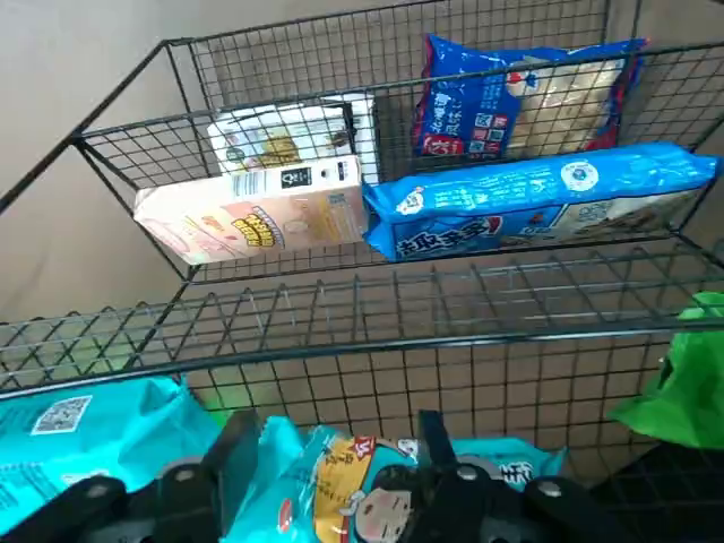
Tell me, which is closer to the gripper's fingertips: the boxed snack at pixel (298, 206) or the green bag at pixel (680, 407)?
The green bag.
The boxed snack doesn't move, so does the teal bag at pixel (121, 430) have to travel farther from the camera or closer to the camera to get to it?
Farther.
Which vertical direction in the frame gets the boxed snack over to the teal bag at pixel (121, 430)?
Down.
